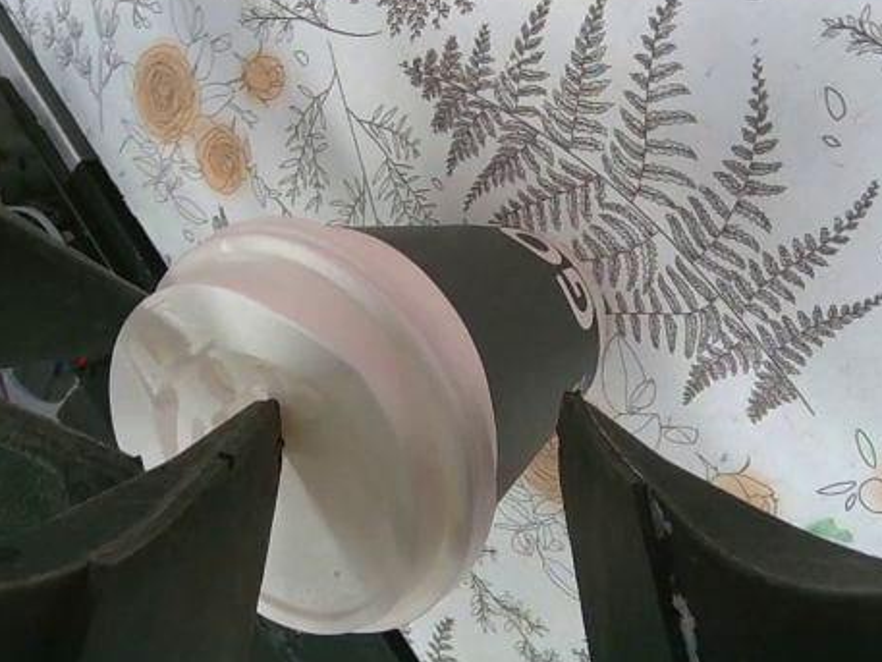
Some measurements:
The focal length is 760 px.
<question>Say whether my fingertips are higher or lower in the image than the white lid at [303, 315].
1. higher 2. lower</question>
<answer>2</answer>
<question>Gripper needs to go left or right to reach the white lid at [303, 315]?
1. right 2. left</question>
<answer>2</answer>
